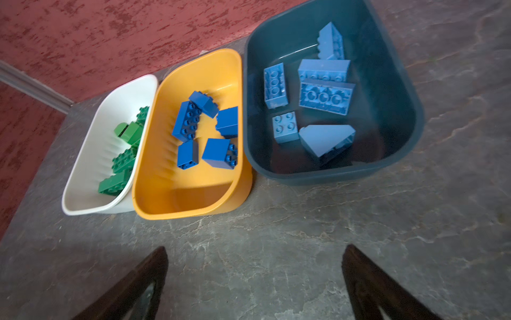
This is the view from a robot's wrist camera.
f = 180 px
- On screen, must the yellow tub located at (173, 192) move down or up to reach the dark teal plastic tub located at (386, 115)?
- up
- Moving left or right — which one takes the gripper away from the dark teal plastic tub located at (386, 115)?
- left
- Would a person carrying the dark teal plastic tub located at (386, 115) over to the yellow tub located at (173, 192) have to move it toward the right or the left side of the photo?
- left
